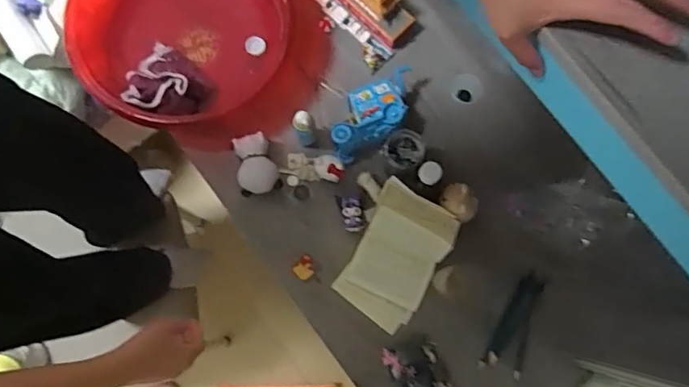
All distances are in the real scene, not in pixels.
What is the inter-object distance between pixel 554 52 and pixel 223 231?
137.4 cm

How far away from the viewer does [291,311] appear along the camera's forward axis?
5.021 feet

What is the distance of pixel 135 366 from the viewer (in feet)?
1.695

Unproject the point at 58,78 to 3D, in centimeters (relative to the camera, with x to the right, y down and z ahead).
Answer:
(-59.0, -23.8, 109.9)

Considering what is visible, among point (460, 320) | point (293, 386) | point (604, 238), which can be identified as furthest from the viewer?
point (293, 386)

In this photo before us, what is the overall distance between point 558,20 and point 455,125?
1.792 feet

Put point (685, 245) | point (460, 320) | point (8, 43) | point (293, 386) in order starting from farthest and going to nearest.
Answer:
point (293, 386) > point (8, 43) > point (460, 320) > point (685, 245)

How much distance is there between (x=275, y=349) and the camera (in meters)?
1.504

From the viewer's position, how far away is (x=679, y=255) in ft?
1.387

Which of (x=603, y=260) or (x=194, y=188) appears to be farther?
(x=194, y=188)

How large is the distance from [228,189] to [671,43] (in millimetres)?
684

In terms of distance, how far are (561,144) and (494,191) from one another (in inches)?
5.19

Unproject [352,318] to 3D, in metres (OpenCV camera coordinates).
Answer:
(0.015, 0.203, 0.834)

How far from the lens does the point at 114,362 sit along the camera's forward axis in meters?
0.489

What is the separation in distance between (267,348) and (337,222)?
2.597 feet

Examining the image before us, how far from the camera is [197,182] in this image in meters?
1.503

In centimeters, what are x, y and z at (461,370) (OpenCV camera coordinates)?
(18.9, 28.4, 81.2)

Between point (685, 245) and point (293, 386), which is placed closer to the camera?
point (685, 245)

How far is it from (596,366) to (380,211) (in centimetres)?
40.3

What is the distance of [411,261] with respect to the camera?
0.836m

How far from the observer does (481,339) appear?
2.693 ft

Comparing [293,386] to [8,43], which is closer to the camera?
[8,43]

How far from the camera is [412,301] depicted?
2.704 feet
